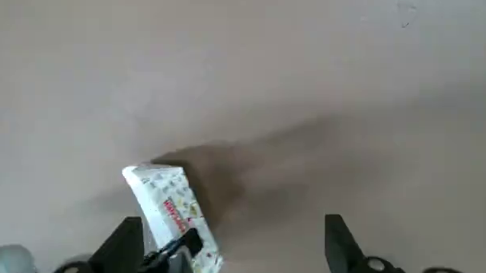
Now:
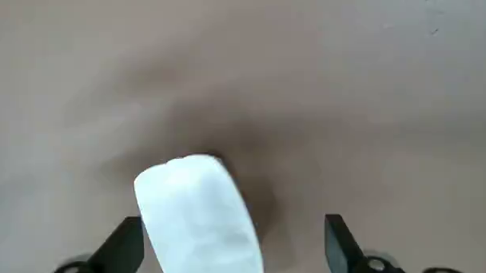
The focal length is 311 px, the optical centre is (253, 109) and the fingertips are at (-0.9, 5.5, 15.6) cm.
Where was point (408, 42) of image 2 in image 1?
[382, 34]
